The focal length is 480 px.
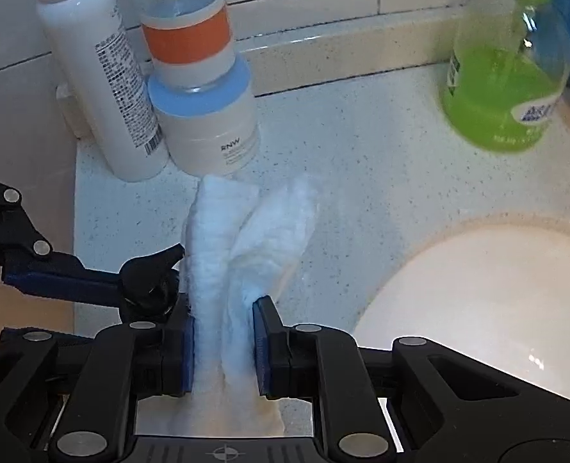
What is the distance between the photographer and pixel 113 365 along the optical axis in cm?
8.0

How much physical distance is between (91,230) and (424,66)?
28.3 centimetres

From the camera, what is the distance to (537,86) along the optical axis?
26.1cm

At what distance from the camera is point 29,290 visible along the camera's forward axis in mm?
170

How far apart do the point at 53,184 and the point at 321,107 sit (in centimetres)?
24.6

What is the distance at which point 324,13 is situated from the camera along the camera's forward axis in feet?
1.047

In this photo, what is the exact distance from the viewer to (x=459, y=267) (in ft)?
0.995

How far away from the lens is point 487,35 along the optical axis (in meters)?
0.264

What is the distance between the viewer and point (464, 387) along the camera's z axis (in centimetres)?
8.3

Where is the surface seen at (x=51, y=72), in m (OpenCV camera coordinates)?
(-0.166, -0.113, 0.302)

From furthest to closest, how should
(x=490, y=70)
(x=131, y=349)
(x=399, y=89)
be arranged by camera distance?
(x=399, y=89), (x=490, y=70), (x=131, y=349)

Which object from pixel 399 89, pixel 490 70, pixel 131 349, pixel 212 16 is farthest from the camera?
pixel 399 89

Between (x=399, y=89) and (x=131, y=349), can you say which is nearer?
(x=131, y=349)

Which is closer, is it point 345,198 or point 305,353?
point 305,353

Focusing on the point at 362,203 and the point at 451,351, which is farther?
the point at 362,203

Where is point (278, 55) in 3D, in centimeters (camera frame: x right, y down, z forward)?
(-0.3, -12.5, 32.5)

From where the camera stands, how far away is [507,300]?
30.6 cm

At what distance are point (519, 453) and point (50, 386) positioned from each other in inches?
3.12

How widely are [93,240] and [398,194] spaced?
7.91 inches

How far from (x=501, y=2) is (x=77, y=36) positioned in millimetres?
248

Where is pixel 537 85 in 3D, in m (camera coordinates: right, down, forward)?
(0.160, -0.086, 0.260)

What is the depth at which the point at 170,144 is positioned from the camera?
30.1 cm

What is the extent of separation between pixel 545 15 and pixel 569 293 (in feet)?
0.638
